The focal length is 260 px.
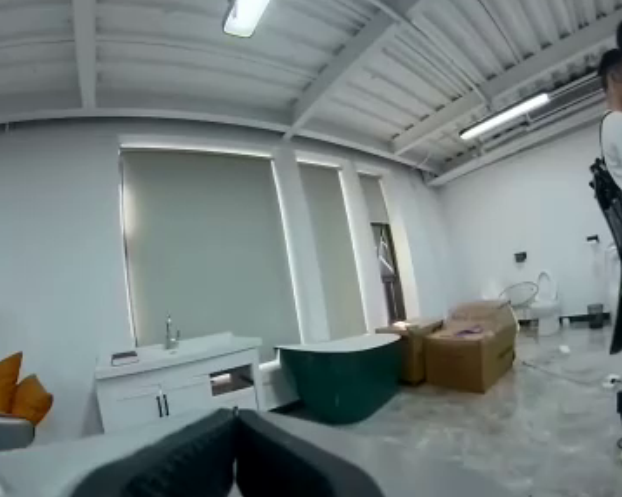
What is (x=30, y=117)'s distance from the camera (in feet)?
3.925

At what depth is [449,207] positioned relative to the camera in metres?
4.481

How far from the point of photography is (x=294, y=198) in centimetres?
264.8

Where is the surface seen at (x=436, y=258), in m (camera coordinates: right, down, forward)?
(1.896, 0.108, 4.031)

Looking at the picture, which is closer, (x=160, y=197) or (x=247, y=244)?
(x=160, y=197)

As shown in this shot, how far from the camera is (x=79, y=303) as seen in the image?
4.187 ft

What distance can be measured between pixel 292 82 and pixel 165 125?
46.09 inches

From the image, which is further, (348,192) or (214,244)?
(348,192)

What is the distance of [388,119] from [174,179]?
248.7 centimetres

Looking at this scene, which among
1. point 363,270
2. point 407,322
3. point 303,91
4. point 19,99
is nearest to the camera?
point 19,99

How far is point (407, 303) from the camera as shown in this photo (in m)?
3.619

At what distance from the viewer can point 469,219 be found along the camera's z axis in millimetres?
4245

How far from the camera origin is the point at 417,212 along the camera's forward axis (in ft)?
13.099

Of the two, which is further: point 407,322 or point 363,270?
point 363,270

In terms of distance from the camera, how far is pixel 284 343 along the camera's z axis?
230.5 centimetres

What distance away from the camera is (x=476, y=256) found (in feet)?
13.616

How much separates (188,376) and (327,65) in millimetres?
2556

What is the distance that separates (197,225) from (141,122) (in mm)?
1023

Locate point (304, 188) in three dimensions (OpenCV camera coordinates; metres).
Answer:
(-0.053, -0.647, 2.916)

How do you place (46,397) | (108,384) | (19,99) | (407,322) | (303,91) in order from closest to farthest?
(46,397), (108,384), (19,99), (303,91), (407,322)

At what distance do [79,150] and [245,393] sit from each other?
2.158 metres

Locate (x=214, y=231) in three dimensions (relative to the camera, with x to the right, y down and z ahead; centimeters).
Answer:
(-79.5, -15.3, 213.1)

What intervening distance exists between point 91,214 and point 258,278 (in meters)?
1.451
